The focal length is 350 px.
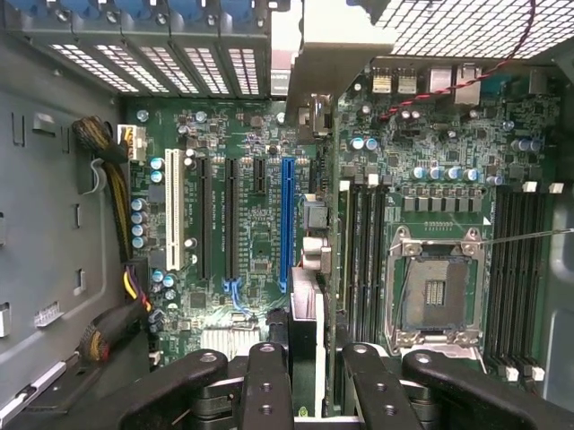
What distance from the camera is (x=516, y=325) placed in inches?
10.83

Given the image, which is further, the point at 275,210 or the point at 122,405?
the point at 275,210

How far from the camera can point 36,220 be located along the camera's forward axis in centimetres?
16.7

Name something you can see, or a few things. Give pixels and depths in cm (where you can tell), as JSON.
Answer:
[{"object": "motherboard", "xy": [243, 225], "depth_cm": 26.3}, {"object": "gpu", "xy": [305, 270]}]

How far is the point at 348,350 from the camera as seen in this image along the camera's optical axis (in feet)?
0.372

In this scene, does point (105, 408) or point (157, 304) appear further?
point (157, 304)

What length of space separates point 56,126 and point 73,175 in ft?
0.094

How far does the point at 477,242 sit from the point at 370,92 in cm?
13.9

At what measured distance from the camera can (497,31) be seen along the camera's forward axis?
0.600ft

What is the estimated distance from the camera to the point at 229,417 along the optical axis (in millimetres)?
101

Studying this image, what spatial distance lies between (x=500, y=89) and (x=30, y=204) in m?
0.307

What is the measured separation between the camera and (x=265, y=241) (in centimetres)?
26.5

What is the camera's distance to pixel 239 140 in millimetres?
258

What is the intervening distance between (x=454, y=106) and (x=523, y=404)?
0.208 meters

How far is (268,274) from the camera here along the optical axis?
0.876 ft

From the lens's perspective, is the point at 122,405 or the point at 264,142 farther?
the point at 264,142

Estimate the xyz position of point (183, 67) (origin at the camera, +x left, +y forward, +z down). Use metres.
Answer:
(0.055, 0.188, -0.081)

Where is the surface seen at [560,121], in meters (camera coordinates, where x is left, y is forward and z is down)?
(-0.208, 0.265, -0.075)
